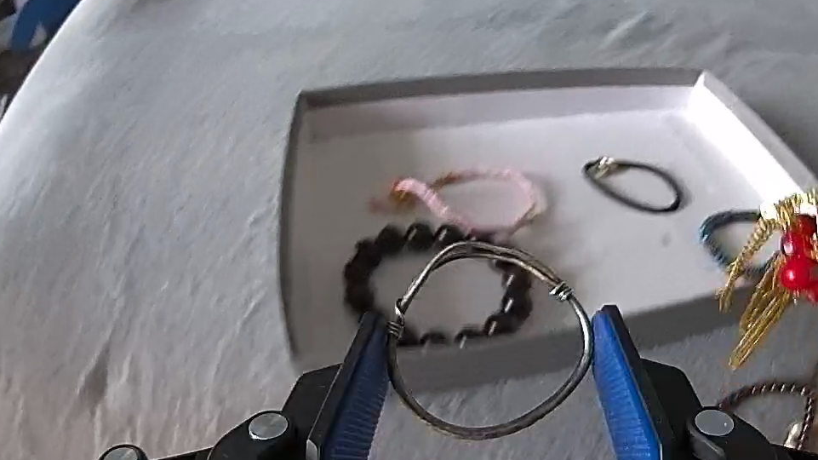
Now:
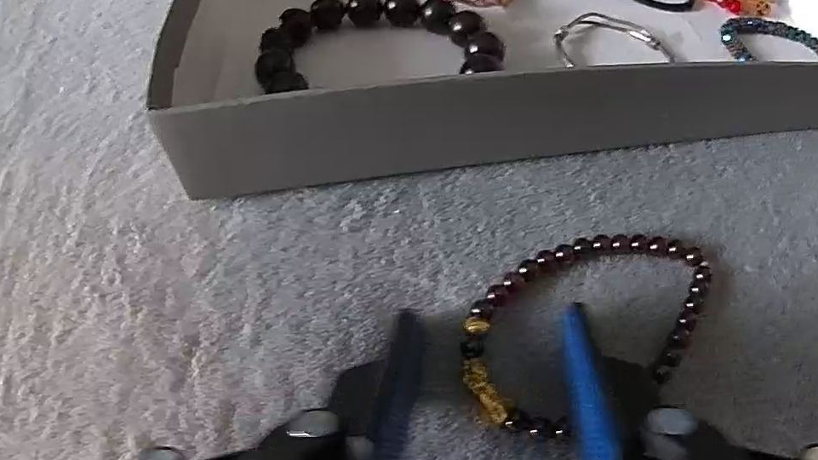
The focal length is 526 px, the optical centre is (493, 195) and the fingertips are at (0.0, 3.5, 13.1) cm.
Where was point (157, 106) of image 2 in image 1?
[295, 354]
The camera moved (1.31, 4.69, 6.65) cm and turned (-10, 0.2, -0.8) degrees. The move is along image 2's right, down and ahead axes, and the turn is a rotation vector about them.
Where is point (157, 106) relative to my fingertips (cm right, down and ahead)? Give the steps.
Same point in image 1: (295, 354)
Lens distortion: too large to triangulate
Estimated depth ≈ 11.3 cm
Right of the camera ≈ -8.6 cm
Down from the camera ≈ -2.3 cm
From the fingertips = (right, down, depth) - fingertips = (-8.6, -2.3, 11.3) - (0.0, 3.5, 13.1) = (-8.6, -5.8, -1.8) cm
Between the fingers? no
